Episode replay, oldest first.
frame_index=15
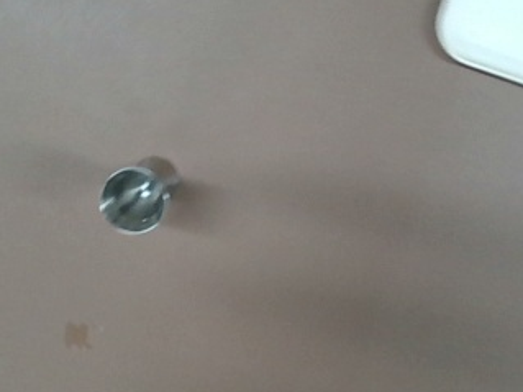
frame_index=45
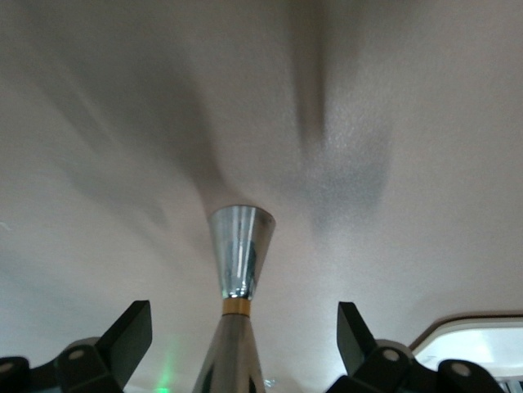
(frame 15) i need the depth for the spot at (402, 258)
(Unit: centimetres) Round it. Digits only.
59

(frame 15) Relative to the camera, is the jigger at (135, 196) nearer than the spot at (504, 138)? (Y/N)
Y

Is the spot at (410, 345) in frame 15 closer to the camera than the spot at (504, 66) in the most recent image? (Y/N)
N

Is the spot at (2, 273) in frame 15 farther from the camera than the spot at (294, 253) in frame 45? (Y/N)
Y

